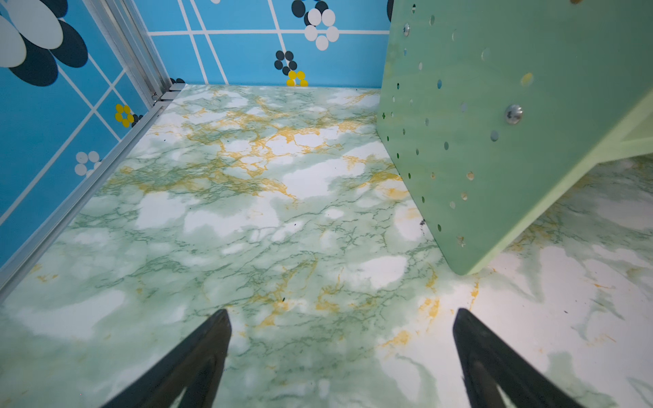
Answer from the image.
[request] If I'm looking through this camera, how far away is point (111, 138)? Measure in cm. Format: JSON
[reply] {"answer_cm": 33.5}
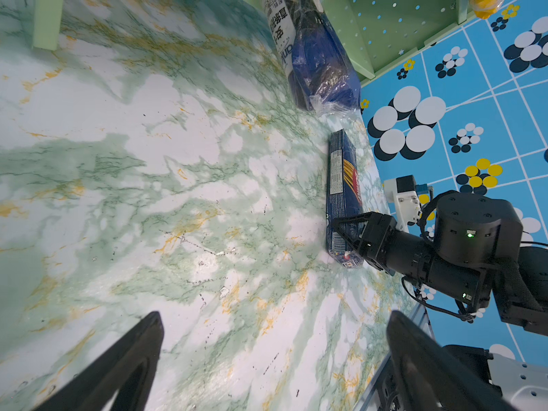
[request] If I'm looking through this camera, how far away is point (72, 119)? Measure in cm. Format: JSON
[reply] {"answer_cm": 17.3}
